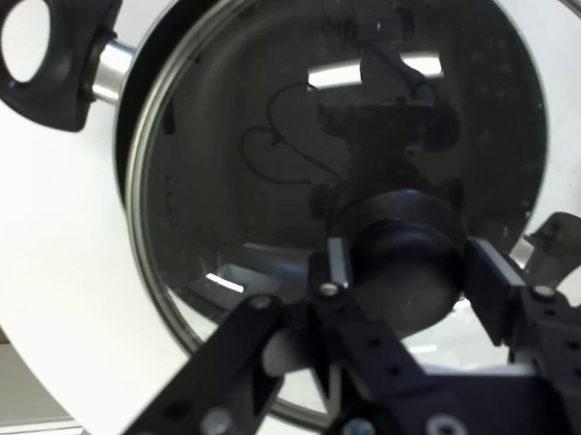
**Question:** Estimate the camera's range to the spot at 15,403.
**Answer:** Depth: 115.7 cm.

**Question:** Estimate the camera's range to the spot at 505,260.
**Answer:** Depth: 14.3 cm.

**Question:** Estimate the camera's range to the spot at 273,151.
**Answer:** Depth: 22.5 cm.

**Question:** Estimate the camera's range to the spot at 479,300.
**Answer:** Depth: 14.9 cm.

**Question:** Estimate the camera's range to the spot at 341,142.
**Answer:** Depth: 22.1 cm.

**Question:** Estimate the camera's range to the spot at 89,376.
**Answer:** Depth: 46.1 cm.

